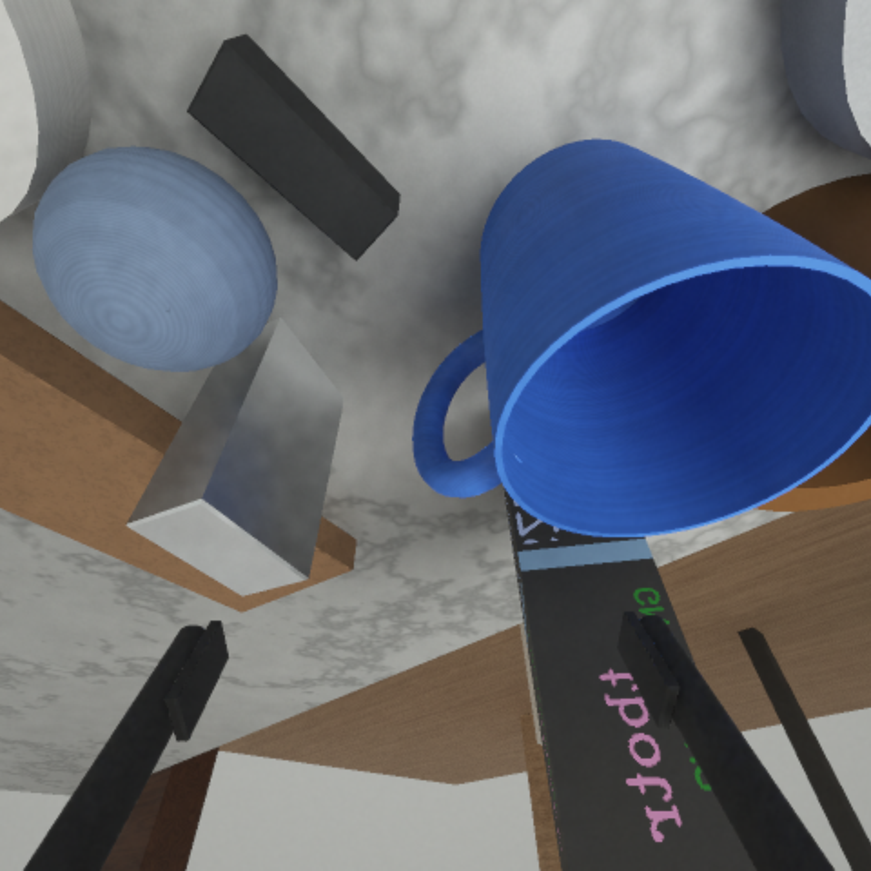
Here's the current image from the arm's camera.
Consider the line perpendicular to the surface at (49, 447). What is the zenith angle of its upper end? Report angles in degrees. 0 deg.
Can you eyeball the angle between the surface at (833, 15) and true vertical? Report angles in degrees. 0 deg.
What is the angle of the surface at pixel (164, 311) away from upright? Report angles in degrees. 67 deg.
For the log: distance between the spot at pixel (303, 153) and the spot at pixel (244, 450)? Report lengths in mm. 79 millimeters.
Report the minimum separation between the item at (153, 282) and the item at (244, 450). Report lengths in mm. 7 millimeters.
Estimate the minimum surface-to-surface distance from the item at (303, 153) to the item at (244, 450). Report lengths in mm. 44 millimeters.
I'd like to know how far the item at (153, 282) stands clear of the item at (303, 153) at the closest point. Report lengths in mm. 7 millimeters.
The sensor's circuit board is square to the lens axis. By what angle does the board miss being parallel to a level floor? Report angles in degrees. 45 deg.
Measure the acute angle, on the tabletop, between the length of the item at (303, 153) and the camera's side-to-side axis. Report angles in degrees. 46 deg.
